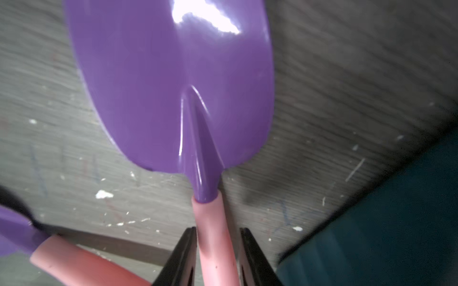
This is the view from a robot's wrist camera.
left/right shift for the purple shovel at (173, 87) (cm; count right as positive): -1.9
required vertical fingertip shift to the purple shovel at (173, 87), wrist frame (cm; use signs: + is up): +7.9
